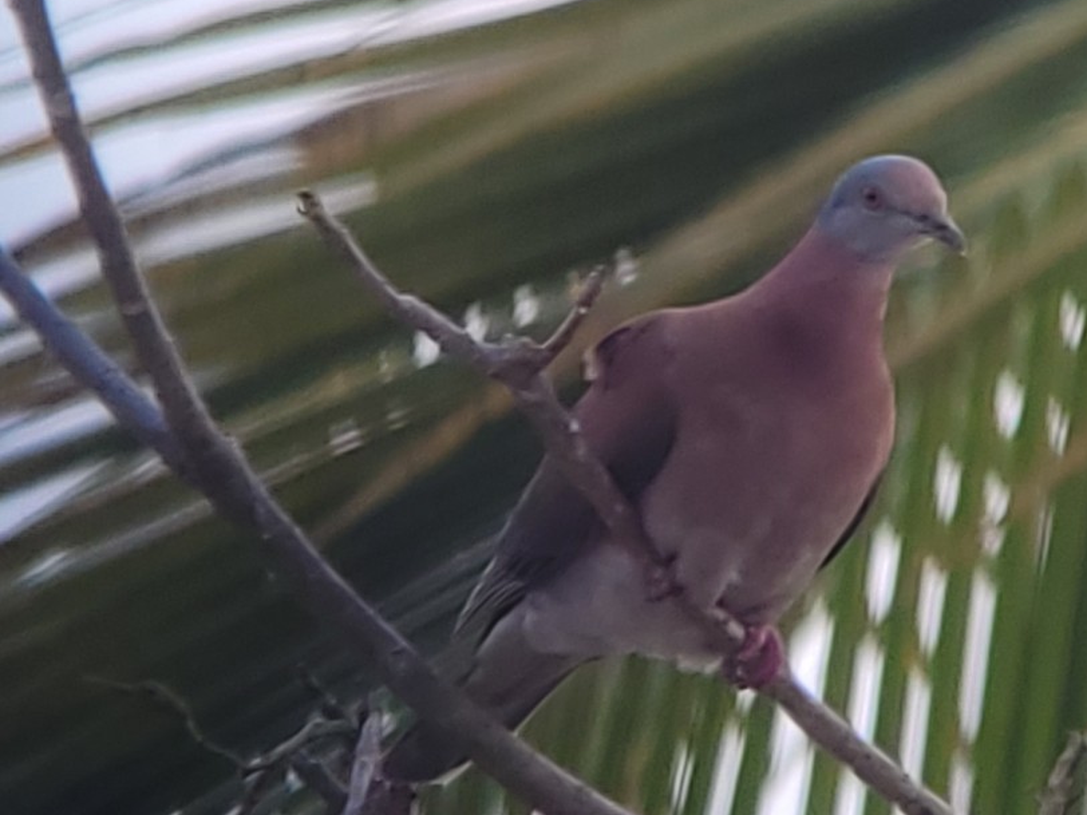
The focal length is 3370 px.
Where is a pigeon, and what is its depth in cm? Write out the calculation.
Pixel: (704, 470)
Opposite edges: (434, 778), (940, 185)
Apparent size = √((940 - 434)² + (778 - 185)²) = 780 px
True size ≈ 28.8 cm
Distance = focal length × true size / apparent size = 3370 × 28.8 / 780 = 124.4 cm
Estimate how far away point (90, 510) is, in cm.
102.9
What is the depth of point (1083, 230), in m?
1.116
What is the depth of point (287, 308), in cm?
104.9
